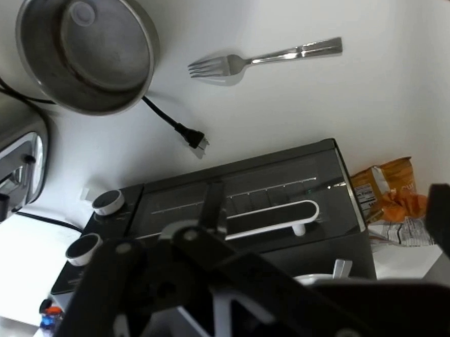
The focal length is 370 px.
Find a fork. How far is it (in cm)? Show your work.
Position in the image: (265, 61)
Edges: (189, 71), (342, 47)
Size in the image = √((342 - 189)² + (71 - 47)²) = 155 px
Physical size ≈ 20.7 cm
Distance from the camera = focal length · physical size / size in the image = 370 · 20.7 / 155 = 49.4 cm
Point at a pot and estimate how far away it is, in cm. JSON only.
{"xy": [38, 62], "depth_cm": 44.6}
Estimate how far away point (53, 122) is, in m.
0.545
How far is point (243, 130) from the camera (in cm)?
54.5
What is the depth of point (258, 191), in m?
0.474
